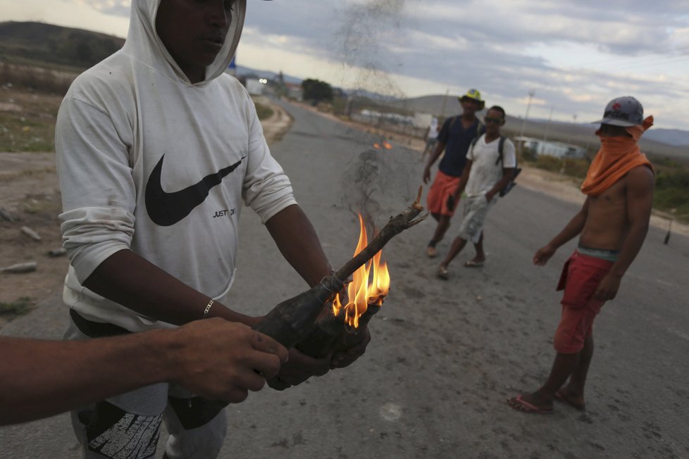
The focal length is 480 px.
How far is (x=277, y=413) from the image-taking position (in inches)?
119

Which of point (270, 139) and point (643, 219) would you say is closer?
point (643, 219)

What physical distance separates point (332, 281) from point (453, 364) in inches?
112

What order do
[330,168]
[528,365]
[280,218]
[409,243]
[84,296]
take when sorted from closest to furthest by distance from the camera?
[84,296] < [280,218] < [528,365] < [409,243] < [330,168]

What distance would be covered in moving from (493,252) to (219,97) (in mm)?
6194

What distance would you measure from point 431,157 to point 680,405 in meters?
4.39

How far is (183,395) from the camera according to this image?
5.91 ft

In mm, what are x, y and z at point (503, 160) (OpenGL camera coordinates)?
(2001, 865, -6078)

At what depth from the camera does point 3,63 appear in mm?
24516

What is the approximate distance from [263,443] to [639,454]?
2340 millimetres

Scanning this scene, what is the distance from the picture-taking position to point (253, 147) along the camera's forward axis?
186 cm

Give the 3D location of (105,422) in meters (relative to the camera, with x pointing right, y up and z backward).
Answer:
(-0.76, -0.62, -1.54)

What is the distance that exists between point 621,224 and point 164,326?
3086 millimetres

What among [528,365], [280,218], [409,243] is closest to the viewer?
[280,218]

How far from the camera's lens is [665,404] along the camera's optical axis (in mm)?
3631

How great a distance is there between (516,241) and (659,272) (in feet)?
6.92

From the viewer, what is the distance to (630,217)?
3.27 metres

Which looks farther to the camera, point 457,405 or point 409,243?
point 409,243

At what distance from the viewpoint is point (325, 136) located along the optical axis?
22719mm

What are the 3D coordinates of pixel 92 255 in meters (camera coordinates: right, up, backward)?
(-0.66, -0.07, -1.27)

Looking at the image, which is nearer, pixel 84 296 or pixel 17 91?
pixel 84 296

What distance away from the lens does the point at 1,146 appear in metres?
9.91

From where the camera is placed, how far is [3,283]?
4.10 m
